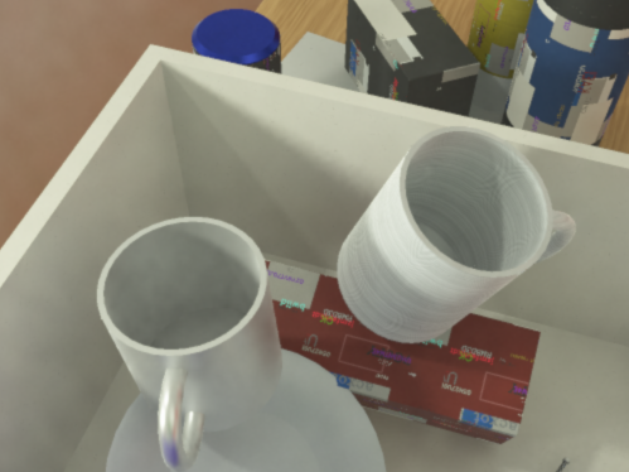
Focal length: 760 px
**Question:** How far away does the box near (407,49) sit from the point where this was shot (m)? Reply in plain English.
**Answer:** The estimated depth of the box near (407,49) from the camera is 0.641 m.

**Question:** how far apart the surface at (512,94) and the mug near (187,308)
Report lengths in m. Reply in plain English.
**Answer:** The segment joining the surface at (512,94) and the mug near (187,308) has a length of 0.351 m.

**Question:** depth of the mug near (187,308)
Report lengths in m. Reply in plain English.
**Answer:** The mug near (187,308) sits 0.435 m from the camera.

